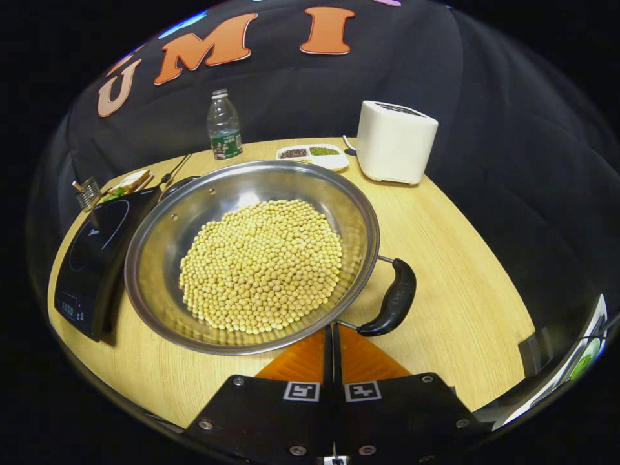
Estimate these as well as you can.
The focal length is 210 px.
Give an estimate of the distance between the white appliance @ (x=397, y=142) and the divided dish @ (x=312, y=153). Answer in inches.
That's roughly 9.6 in.
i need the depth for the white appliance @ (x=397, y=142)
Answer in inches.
It's 12.7 in away.
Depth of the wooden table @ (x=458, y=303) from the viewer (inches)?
That's 7.6 in.
